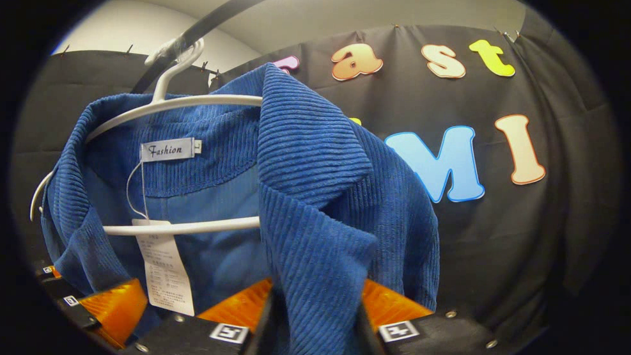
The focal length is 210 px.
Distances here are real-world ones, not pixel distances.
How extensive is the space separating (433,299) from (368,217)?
110 millimetres

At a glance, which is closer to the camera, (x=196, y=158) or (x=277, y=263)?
(x=277, y=263)

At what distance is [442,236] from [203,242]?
69.0cm

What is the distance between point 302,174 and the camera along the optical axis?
9.6cm

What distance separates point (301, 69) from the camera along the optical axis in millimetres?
865

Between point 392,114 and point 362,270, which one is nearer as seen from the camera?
point 362,270

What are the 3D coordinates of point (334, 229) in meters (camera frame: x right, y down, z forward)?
(0.009, 0.027, 0.091)

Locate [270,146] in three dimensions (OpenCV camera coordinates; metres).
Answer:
(-0.023, -0.017, 0.099)

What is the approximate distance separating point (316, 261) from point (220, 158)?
10.0 centimetres

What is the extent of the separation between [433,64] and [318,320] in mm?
965

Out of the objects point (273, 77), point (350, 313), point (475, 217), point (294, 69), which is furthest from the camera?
point (294, 69)

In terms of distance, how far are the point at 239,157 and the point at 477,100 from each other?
0.856 metres

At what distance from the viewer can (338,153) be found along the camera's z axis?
105mm

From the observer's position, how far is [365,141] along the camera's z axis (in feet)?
0.397

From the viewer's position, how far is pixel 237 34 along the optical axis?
188.5cm

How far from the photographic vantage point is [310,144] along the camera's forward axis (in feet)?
0.336

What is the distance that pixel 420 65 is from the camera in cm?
65.2

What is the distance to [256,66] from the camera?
971 millimetres

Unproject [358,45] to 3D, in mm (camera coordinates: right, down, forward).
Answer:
(203, -708, 767)

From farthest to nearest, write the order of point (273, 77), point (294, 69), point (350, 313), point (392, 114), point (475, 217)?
point (294, 69)
point (392, 114)
point (475, 217)
point (273, 77)
point (350, 313)

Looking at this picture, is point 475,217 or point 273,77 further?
point 475,217

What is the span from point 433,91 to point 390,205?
0.767m

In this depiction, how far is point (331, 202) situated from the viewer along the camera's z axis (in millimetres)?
104
